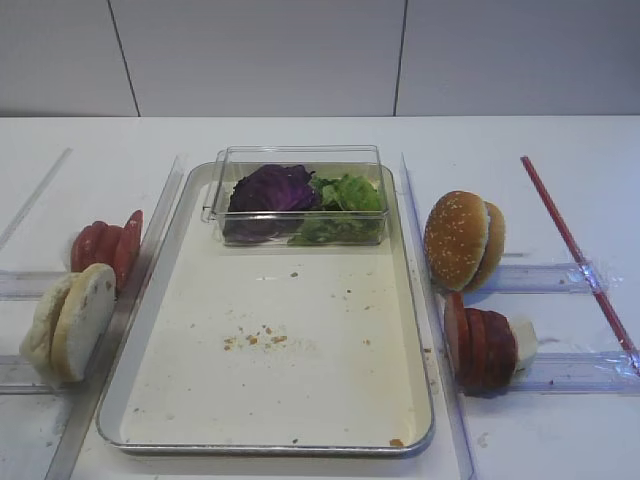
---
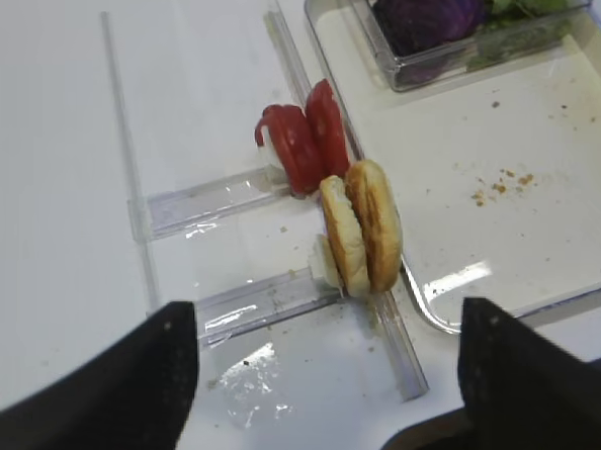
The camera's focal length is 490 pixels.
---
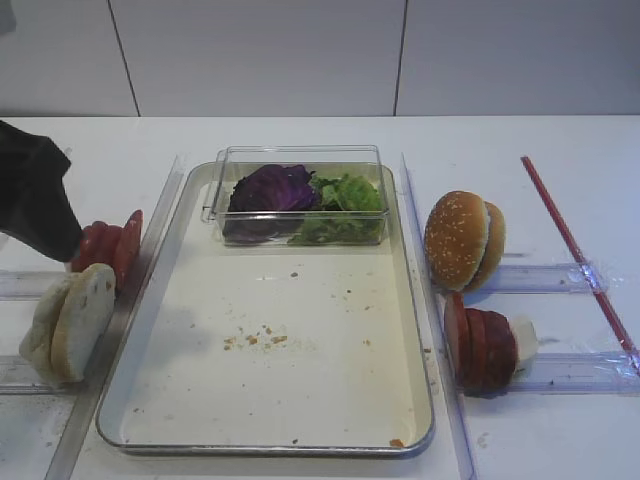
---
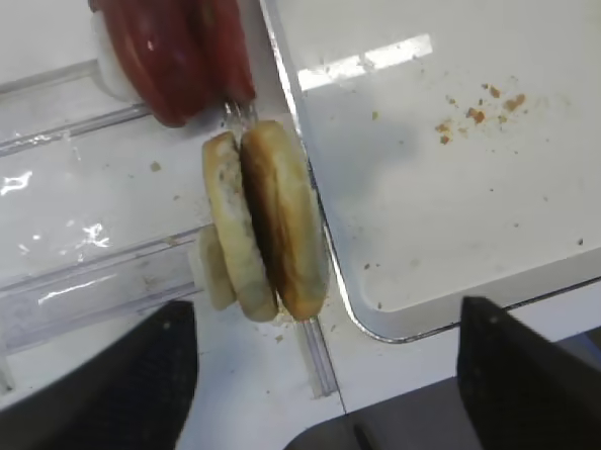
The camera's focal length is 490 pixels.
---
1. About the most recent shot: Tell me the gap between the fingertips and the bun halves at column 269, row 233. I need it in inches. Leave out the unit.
3.7
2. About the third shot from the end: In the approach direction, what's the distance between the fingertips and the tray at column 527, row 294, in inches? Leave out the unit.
9.0
